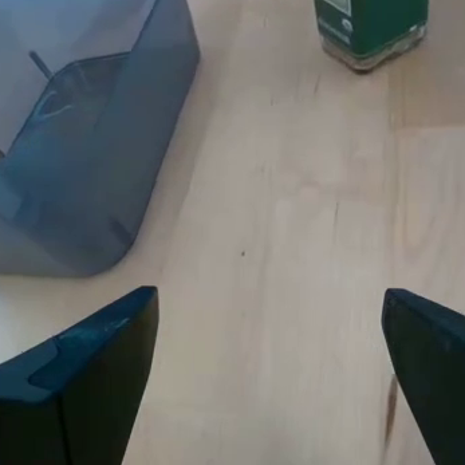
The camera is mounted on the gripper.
- What distance lies between the green-lidded jar at (371,19) and the tips of the gripper? Use a full sentence.
- The gap between the jaw tips and the green-lidded jar at (371,19) is about 17.2 cm.
- Could you work out how far sideways the hand has to go to line up with the grey bin at (62,63)? Use a full sentence.
- The horizontal offset in the image from the tool tip to the grey bin at (62,63) is 12.8 cm to the left.
- What vertical jog, in the tool frame, puts the fingertips in line with the grey bin at (62,63)? Use a full sentence.
- To line the gripper up with the grey bin at (62,63) in its own frame, it must move 6.4 cm up.
- What advance is still needed to bring the fingertips level with the grey bin at (62,63)? Use a full sentence.
- In the gripper's forward direction, the gap from the tips to the grey bin at (62,63) measures 24.7 cm.
